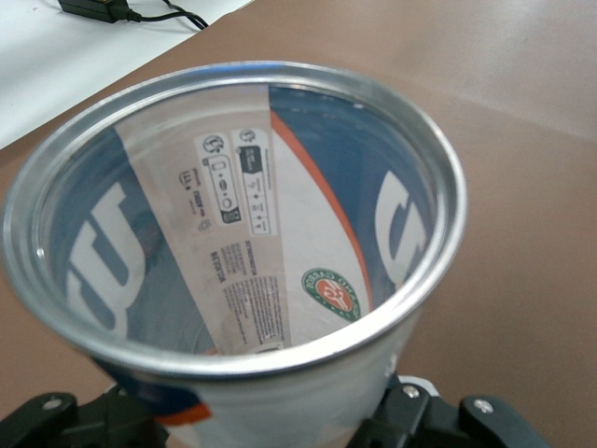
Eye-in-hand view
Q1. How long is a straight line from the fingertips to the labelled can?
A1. 63 millimeters

